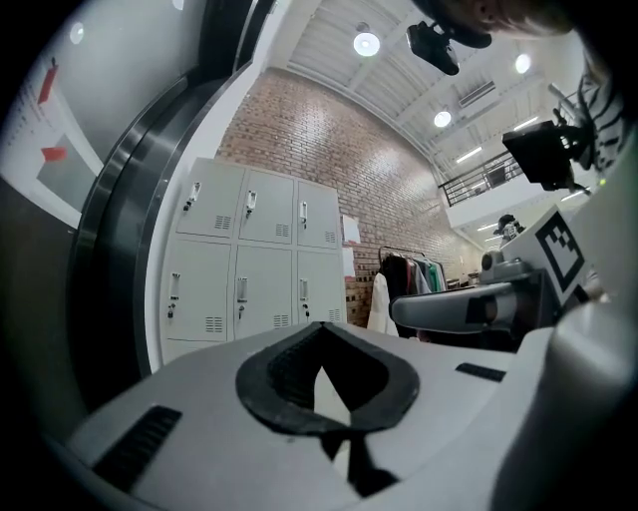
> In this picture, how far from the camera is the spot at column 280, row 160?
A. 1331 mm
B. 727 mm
A. 1331 mm
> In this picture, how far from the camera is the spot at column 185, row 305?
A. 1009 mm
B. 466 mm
B. 466 mm
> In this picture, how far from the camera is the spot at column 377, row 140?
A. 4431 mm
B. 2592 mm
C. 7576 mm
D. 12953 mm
B. 2592 mm
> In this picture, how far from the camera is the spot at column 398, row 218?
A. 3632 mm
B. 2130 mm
B. 2130 mm
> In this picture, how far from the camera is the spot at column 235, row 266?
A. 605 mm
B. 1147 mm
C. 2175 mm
A. 605 mm
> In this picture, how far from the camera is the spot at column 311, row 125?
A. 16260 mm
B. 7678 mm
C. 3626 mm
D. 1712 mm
D. 1712 mm
